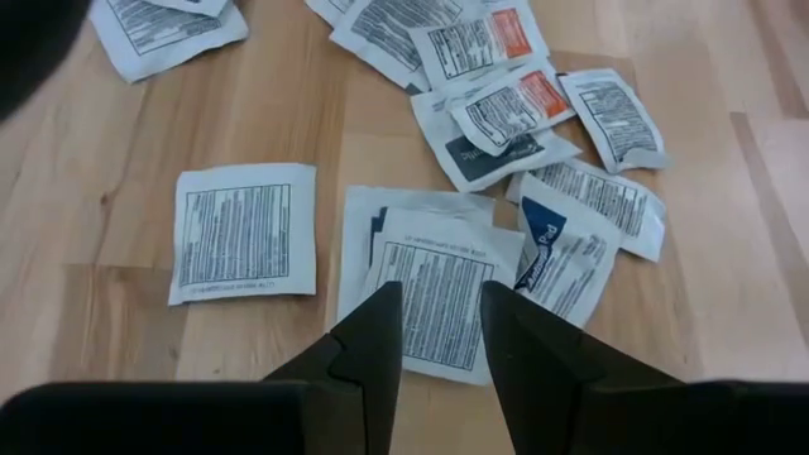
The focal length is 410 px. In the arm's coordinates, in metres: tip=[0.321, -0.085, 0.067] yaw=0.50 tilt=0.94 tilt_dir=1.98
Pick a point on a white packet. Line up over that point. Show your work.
White packet: pixel (435, 291)
Going straight down, the gripper lands at: (432, 328)
Offset right in the picture ≈ 0.000 m
Offset up in the picture ≈ 0.011 m
Picture right, in the arm's axes = (cos(yaw), sin(yaw)) = (cos(0.50), sin(0.50)) = (0.878, 0.479)
Picture up, in the arm's axes = (-sin(yaw), cos(yaw)) = (-0.479, 0.878)
Move = offset right · picture right + offset up · picture up = 0.000 · (0.878, 0.479) + 0.011 · (-0.479, 0.878) = (-0.005, 0.010) m
Target = tip + move = (0.321, -0.085) + (-0.005, 0.010) = (0.316, -0.075) m
Distance to move = √((-0.005)² + 0.010²) = 0.011 m
Already lined up (within 0.02 m)? 0.011 < 0.02, so yes
